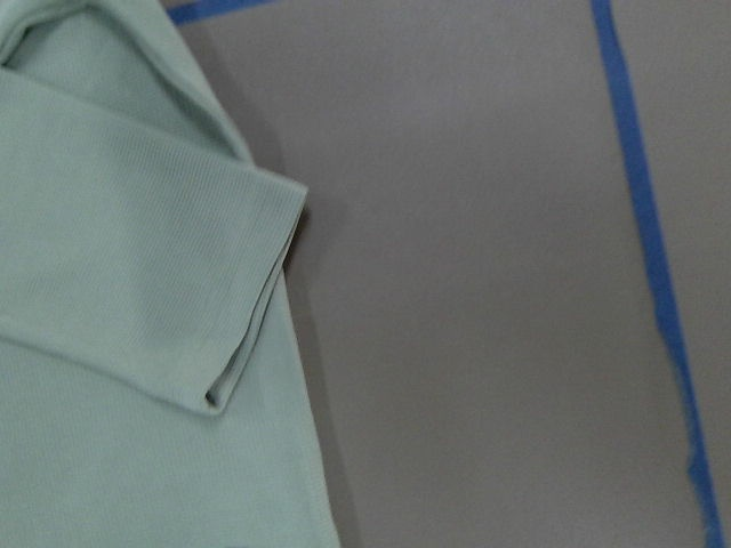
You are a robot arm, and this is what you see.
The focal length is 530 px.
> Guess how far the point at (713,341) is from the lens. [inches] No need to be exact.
9
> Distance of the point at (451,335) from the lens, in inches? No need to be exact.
10
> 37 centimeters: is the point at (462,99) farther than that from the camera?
no
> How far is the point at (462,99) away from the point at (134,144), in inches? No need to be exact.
6
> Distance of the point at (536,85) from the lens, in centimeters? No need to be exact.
24
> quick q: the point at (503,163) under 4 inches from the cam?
no
